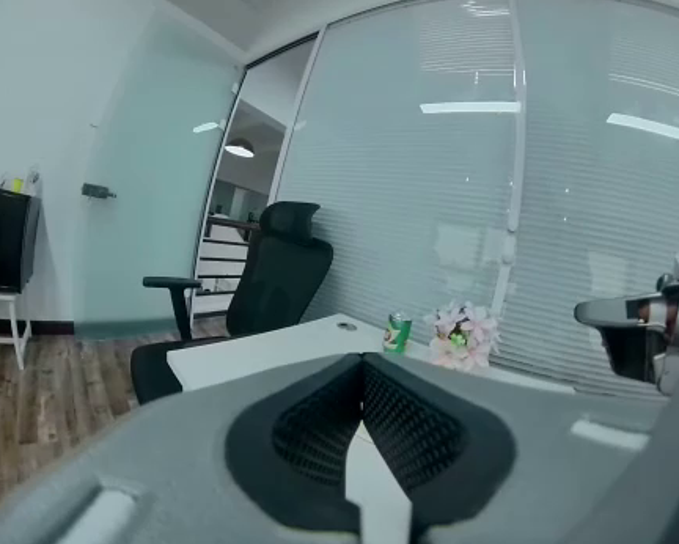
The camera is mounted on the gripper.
The camera sees the surface at (505, 261) at a depth of 62.6cm.
The surface at (324, 264) appears at a camera distance of 85.7cm.
Looking through the camera, the surface at (393, 197) is about 85.2cm away.
The surface at (393, 197) and the surface at (324, 264) sit about 36.6cm from each other.
Seen from the camera, the surface at (538, 107) lies at a depth of 52.9cm.
The surface at (572, 285) sits 52.2cm from the camera.
In camera coordinates, the surface at (310, 66) has a depth of 111.3cm.
